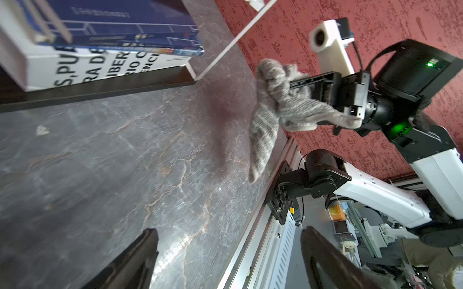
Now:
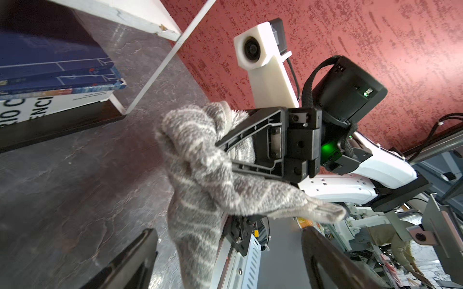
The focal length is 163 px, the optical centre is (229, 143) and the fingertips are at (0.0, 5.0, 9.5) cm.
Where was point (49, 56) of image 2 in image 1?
[164, 19]
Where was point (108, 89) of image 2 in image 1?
[191, 54]
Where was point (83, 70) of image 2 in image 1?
[181, 34]
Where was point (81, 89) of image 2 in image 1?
[177, 51]
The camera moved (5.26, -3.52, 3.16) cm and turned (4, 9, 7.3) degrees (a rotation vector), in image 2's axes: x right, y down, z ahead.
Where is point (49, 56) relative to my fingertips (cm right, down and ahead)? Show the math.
Match in image 1: (164, 19)
Lens distortion: small
With the camera's turn undone = (164, 19) rotated by (-4, -9, -7.3) degrees = (121, 38)
Shift in x = 121 - 49 = 72 px
Pixels from centre = 121 - 229 = -108 px
Depth = (focal length * move right - pixels from centre * move ahead) / shift = (163 * 5.26 - (-108) * 3.16) / 72 = (857.38 - (-341.28)) / 72 = 1198.66 / 72 = 16.6 cm
Right of the camera ≈ -18.5 cm
Down from the camera ≈ -8.3 cm
From the fingertips = (right, down, depth) - fingertips = (-18.5, -8.3, 16.6) - (0.0, 5.0, 9.5) = (-18.5, -13.3, 7.1) cm
Between the fingers? no
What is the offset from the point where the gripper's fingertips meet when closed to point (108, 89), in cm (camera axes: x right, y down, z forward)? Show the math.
Match in image 1: (191, 54)
Lens distortion: small
With the camera's turn undone = (191, 54) rotated by (-4, -9, -7.3) degrees = (154, 71)
Shift in x = 154 - 108 = 46 px
Pixels from centre = 154 - 229 = -75 px
Depth = (focal length * move right - pixels from centre * move ahead) / shift = (163 * 5.26 - (-75) * 3.16) / 46 = (857.38 - (-237)) / 46 = 1094.38 / 46 = 23.8 cm
Right of the camera ≈ -17.8 cm
Down from the camera ≈ -7.4 cm
From the fingertips = (right, down, depth) - fingertips = (-17.8, -7.4, 23.8) - (0.0, 5.0, 9.5) = (-17.8, -12.4, 14.3) cm
Between the fingers? no
